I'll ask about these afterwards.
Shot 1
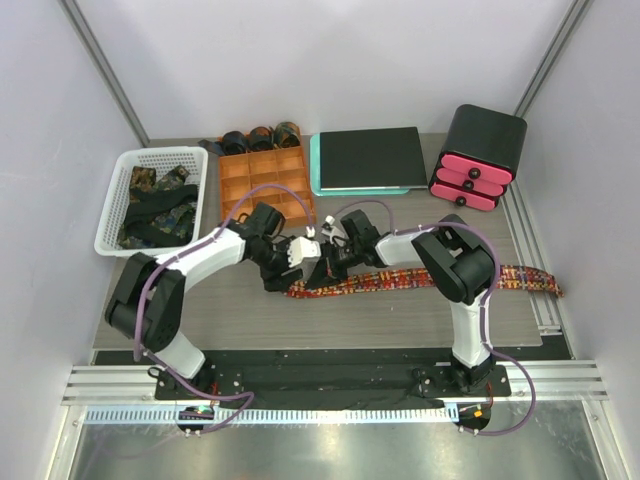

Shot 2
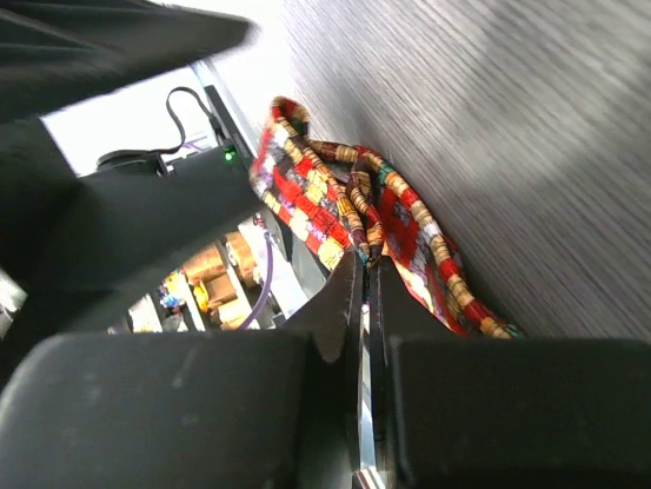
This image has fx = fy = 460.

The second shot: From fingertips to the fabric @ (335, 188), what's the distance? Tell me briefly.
approx 2.6 cm

